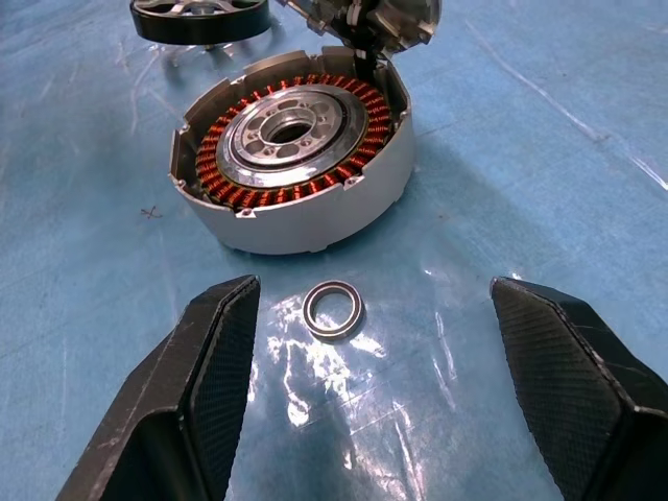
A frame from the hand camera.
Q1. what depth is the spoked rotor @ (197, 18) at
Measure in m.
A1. I'd estimate 0.219 m.

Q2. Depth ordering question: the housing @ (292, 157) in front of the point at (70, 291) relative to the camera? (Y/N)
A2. Y.

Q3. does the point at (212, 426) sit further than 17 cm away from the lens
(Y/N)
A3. N.

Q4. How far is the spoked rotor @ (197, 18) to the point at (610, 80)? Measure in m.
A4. Approximately 0.202 m.

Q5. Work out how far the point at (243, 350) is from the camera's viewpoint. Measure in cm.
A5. Around 9.0 cm.

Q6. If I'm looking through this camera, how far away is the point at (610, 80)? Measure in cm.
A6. Roughly 17.1 cm from the viewpoint.

